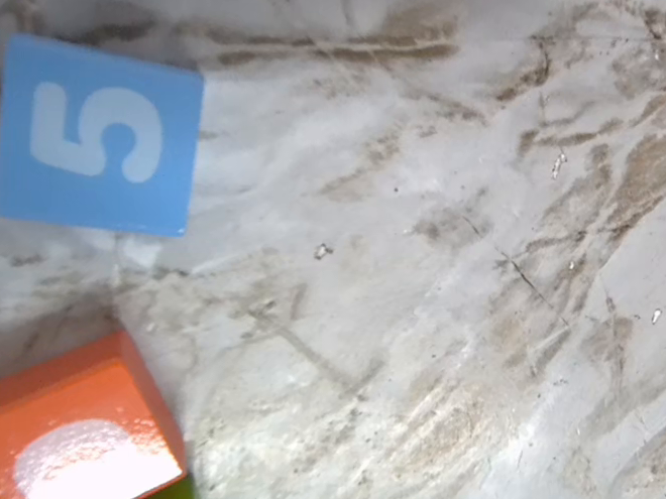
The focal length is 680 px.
Prompt: is the spot at <609, 303> nearer to camera compared to the spot at <63, 222>
Write 1 for yes and 0 for no.
Response: 0

Prompt: Compute the depth of the spot at <350, 401> in camera coordinates. Answer in millimetres. Leave out the unit.
Response: 177

Prompt: How much distance separates the camera from the spot at <336, 117>? Answer in millimetres. Leave out the unit.
Response: 158

Prompt: Along the viewing direction, how far away is the spot at <204, 314>? Answer in millimetres. Leave out the unit.
Response: 165

Prompt: Distance from the spot at <408, 161> to the spot at <336, 117>? Answer in millimetres. Leave out the unit.
Response: 19

Prompt: Please tell me the depth of the spot at <349, 232> as seen from the camera. Answer in millimetres. Leave out the unit.
Response: 166

Prompt: Now find how far the spot at <204, 314> is from the spot at <349, 232>. Answer in millimetres. Leave out the unit.
Response: 35

